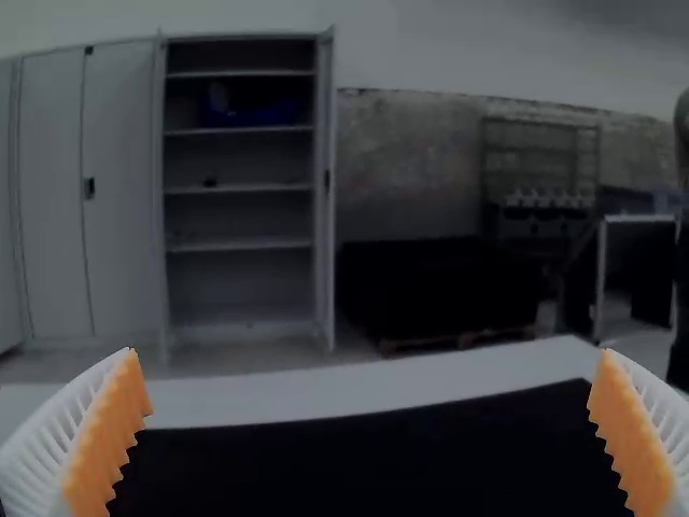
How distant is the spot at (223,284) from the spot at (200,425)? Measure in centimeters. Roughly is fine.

294cm

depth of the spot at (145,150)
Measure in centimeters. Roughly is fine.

317cm

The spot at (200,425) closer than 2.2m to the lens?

yep

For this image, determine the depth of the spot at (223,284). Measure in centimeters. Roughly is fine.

378cm

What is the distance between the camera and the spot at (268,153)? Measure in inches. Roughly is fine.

143in

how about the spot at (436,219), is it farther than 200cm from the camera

yep

